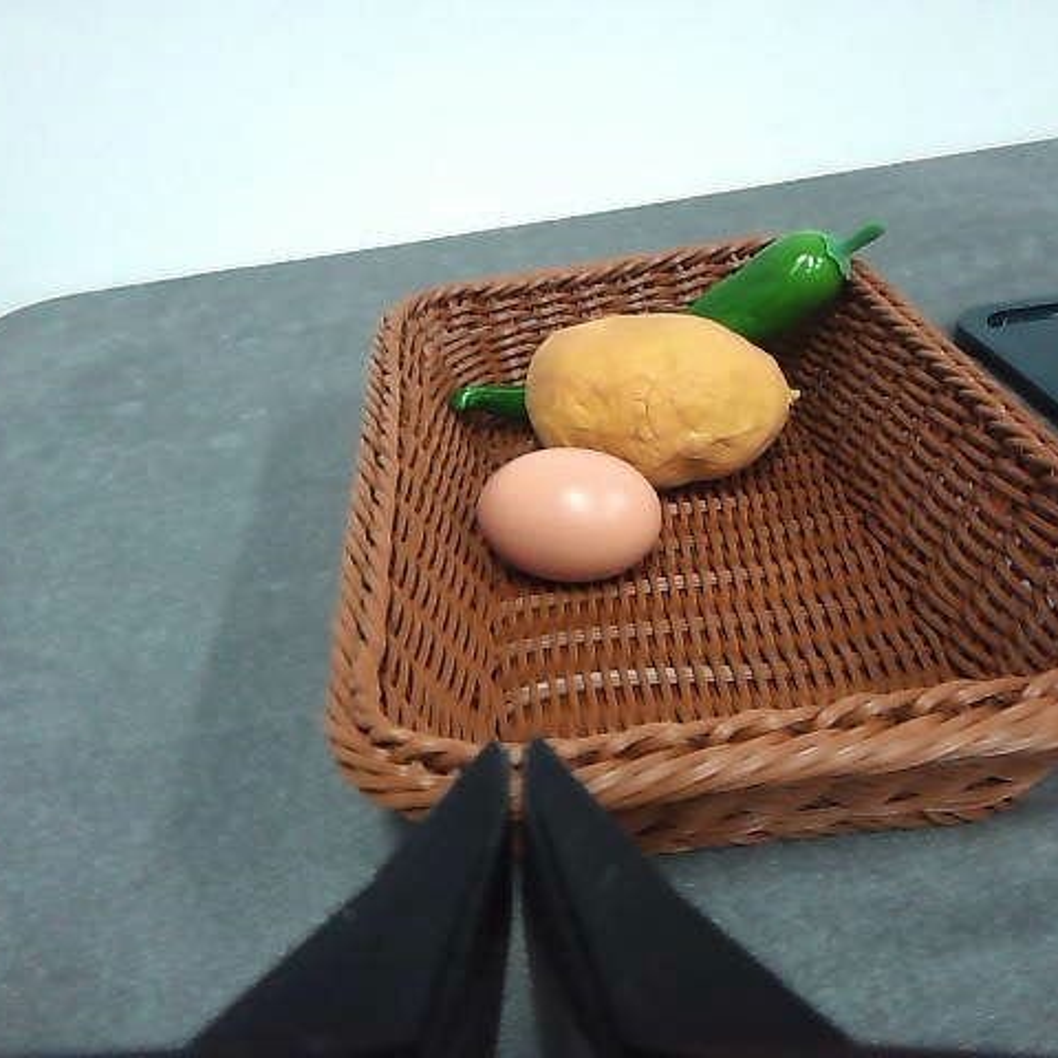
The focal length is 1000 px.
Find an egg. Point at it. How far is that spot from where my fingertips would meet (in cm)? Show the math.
Where the fingertips would meet: pixel (524, 770), depth ≈ 12.3 cm
Egg: pixel (567, 514), depth ≈ 30.7 cm
Forward = object depth − fingertip depth = 30.7 − 12.3 = 18.4 cm
Right of the fingertips ≈ 1.5 cm
Down from the fingertips ≈ -3.4 cm
Straight-line distance = √(forward² + right² + down²) = √(18.4² + 1.5² + (-3.4)²) = 18.8 cm
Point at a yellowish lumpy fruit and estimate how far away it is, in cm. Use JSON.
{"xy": [655, 395], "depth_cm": 33.4}
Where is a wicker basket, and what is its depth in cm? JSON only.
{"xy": [743, 761], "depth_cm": 19.4}
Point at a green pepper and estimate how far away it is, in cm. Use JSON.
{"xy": [765, 285], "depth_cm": 38.3}
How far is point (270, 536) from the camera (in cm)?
39.8
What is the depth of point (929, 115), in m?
0.71
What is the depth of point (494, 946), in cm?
10.3
